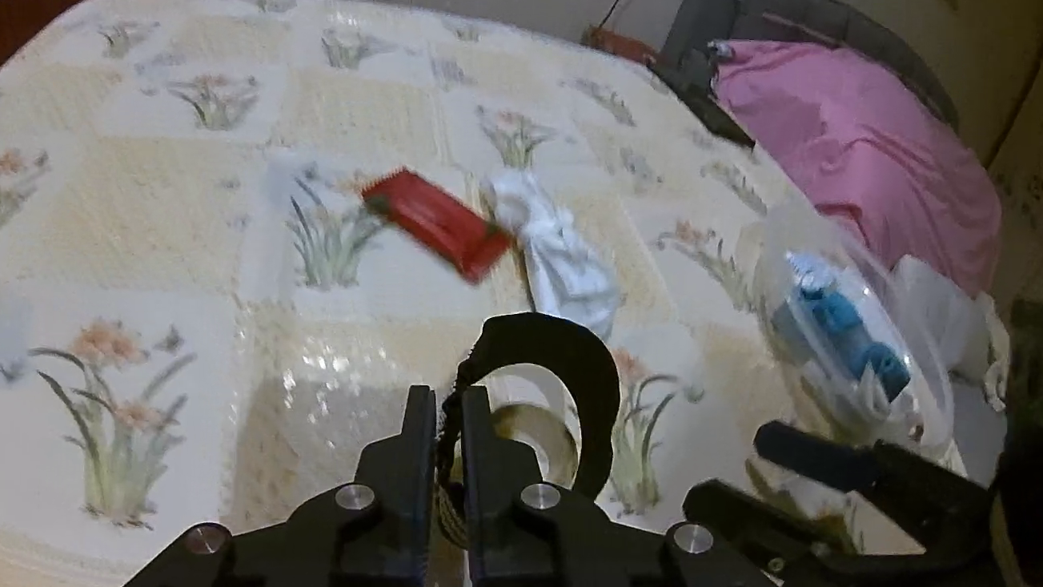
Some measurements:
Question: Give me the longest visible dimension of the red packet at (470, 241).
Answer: 6.9 cm

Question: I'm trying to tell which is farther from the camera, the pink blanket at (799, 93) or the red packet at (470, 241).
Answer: the pink blanket

